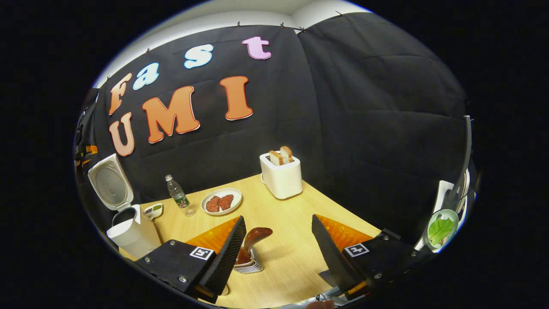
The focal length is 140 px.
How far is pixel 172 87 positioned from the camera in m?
0.533

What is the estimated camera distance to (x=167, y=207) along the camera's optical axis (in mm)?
539

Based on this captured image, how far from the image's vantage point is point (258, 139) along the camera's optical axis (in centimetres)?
83.6

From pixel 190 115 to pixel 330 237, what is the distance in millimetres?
833

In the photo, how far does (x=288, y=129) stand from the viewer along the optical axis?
87.0cm

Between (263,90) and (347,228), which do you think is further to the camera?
(263,90)

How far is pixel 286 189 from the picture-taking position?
0.516m

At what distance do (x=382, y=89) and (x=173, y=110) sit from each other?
1128mm

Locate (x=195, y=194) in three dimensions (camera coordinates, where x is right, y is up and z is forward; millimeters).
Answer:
(-465, -242, 668)

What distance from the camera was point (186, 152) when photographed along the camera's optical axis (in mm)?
684

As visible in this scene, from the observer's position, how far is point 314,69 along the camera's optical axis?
0.762 m

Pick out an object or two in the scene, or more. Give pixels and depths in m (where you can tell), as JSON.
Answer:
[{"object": "wooden table", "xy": [291, 249], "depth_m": 0.296}, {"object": "dark reddish wooden spoon", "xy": [254, 238]}, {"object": "small dish", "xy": [153, 210]}, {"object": "small water bottle", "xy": [176, 197]}, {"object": "white toaster", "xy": [281, 176], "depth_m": 0.492}, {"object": "wire chopstick holder", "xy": [249, 267]}]

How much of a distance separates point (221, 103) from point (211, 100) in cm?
6.8

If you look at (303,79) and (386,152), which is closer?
(386,152)

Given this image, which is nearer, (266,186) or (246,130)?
(266,186)

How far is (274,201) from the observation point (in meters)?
0.535

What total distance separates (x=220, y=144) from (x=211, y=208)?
41.4 centimetres

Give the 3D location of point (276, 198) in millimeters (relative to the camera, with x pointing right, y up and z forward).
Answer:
(1, -197, 548)
